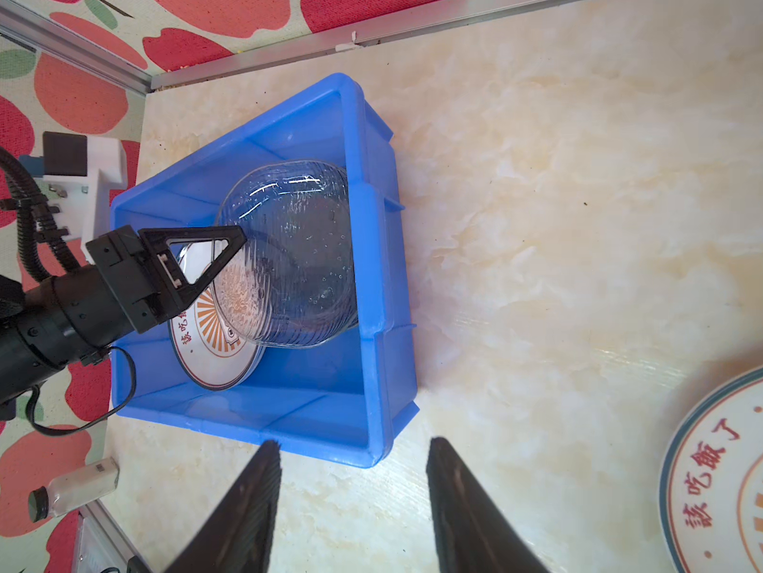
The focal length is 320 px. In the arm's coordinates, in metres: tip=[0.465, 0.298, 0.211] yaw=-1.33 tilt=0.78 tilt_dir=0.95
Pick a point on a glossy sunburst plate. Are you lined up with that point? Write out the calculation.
Glossy sunburst plate: pixel (734, 468)
Where the gripper would land if lowered vertically: (478, 361)
Offset right in the image: about 0.133 m
Offset up in the image: about -0.044 m
Image right, in the arm's axes = (cos(yaw), sin(yaw)) = (cos(-1.33), sin(-1.33)) = (0.238, -0.971)
Image up, in the arm's axes = (-sin(yaw), cos(yaw)) = (0.971, 0.238)
Move = offset right * image right + offset up * image up = 0.133 * (0.238, -0.971) + (-0.044) * (0.971, 0.238) = (-0.011, -0.140) m
New position = tip + move = (0.465, 0.298) + (-0.011, -0.140) = (0.454, 0.158) m
Length of the move = sqrt((-0.011)^2 + (-0.140)^2) = 0.140 m
Lined up (within 0.02 m)? 0.140 >= 0.02, so no
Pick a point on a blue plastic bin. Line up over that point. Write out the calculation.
Blue plastic bin: pixel (326, 398)
Where the gripper would land if lowered vertically: (478, 361)
Offset right in the image: about -0.136 m
Offset up in the image: about -0.041 m
Image right, in the arm's axes = (cos(yaw), sin(yaw)) = (cos(-1.33), sin(-1.33)) = (0.238, -0.971)
Image up, in the arm's axes = (-sin(yaw), cos(yaw)) = (0.971, 0.238)
Move = offset right * image right + offset up * image up = -0.136 * (0.238, -0.971) + (-0.041) * (0.971, 0.238) = (-0.072, 0.122) m
New position = tip + move = (0.465, 0.298) + (-0.072, 0.122) = (0.393, 0.420) m
Length of the move = sqrt((-0.072)^2 + 0.122^2) = 0.142 m
Lined up already (within 0.02 m)? 0.142 >= 0.02, so no
